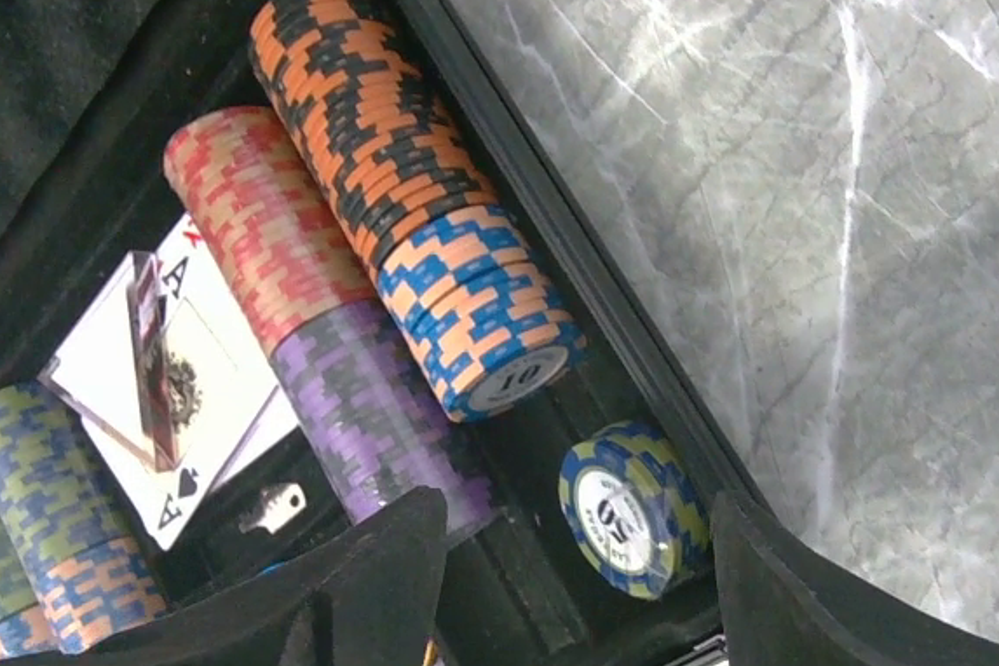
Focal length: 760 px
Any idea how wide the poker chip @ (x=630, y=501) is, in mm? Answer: It measures about 31 millimeters.
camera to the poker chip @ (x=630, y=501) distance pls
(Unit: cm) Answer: Approximately 17 centimeters.
